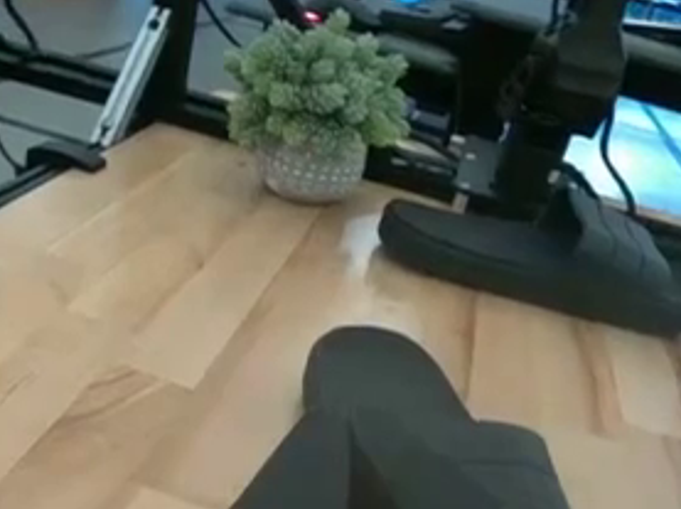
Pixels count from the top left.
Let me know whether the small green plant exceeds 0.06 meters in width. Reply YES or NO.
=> YES
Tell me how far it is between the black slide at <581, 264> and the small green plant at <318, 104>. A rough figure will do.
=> Looks like 0.23 meters.
